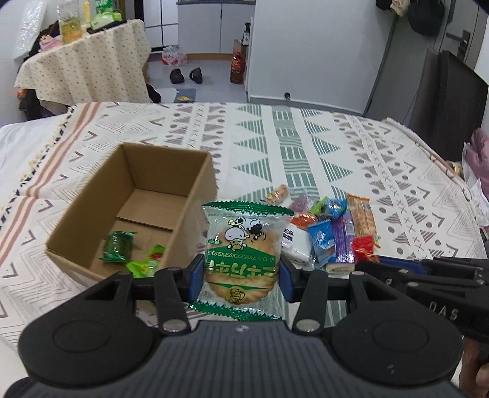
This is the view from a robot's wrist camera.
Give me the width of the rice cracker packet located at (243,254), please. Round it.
about 0.05 m

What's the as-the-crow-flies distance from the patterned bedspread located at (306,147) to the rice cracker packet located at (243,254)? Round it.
about 0.41 m

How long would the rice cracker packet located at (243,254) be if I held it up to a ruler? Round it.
about 0.06 m

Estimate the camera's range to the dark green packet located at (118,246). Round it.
about 0.26 m

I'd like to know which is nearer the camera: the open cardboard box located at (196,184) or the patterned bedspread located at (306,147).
the open cardboard box

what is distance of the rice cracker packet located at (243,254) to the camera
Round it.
about 0.13 m

